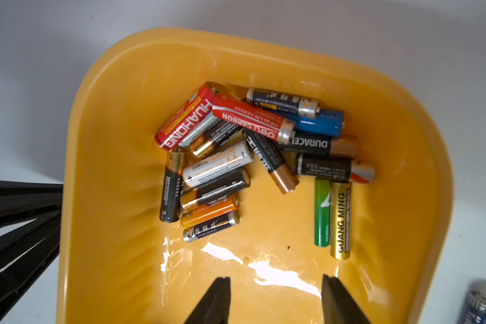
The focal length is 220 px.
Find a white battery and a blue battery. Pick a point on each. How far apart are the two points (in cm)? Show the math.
White battery: at (235, 156), depth ≈ 14.2 cm
Blue battery: at (328, 124), depth ≈ 12.5 cm
Difference across the image ≈ 5.9 cm
Depth difference = 14.2 - 12.5 = 1.7 cm
Total distance = √(difference across the image² + depth difference²) = √(5.9² + 1.7²) = 6.1 cm
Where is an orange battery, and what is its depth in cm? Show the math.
Position in the image: (222, 207)
Edges: (180, 222), (238, 200)
Span in pixels = √((238 - 180)² + (222 - 200)²) = 62 px
True span ≈ 4.6 cm
Distance from the camera = focal length · true span / span in pixels = 220 · 4.6 / 62 = 16.3 cm
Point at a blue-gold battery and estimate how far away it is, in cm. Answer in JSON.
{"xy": [475, 318], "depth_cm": 13.8}
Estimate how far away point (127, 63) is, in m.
0.093
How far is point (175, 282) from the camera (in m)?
0.174
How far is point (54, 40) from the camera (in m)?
0.165
